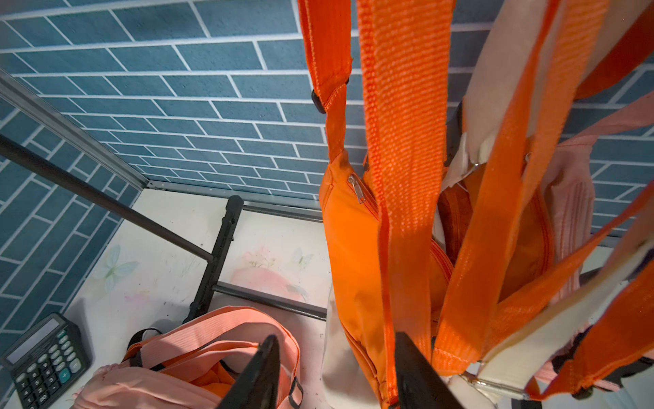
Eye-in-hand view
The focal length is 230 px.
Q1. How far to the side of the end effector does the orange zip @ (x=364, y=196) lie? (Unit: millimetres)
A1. right 41 millimetres

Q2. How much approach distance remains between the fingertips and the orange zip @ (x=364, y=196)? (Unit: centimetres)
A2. 20.3 centimetres

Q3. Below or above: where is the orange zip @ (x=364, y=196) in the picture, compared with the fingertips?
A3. above

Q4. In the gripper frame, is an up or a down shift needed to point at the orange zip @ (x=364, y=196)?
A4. down

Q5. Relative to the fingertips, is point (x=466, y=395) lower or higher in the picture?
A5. lower

